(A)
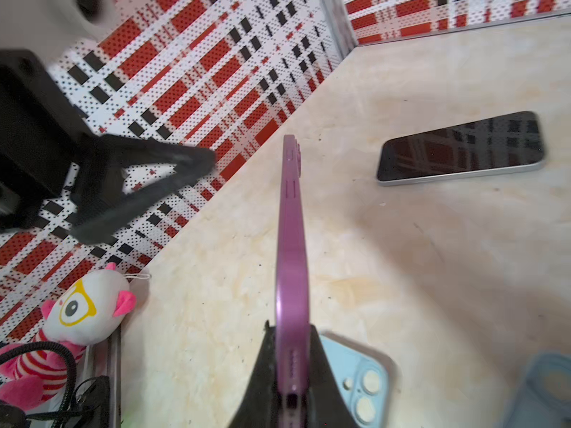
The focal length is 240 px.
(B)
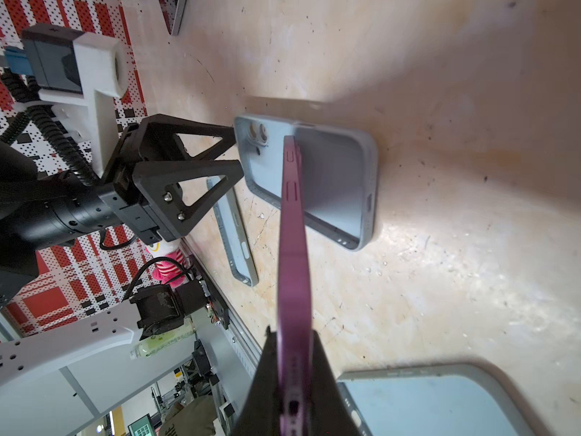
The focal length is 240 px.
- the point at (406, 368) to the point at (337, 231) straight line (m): 0.099
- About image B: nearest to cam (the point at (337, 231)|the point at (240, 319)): point at (337, 231)
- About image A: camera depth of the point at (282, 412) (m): 0.064
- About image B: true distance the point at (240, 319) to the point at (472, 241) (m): 0.421
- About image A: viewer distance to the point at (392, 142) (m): 0.306
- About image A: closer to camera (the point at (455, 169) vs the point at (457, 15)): point at (455, 169)
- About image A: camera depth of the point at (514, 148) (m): 0.217
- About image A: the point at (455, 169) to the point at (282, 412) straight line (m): 0.262
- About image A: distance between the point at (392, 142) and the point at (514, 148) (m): 0.120
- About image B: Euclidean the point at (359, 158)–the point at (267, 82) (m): 0.107
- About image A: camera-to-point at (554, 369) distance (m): 0.141
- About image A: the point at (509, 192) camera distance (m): 0.207
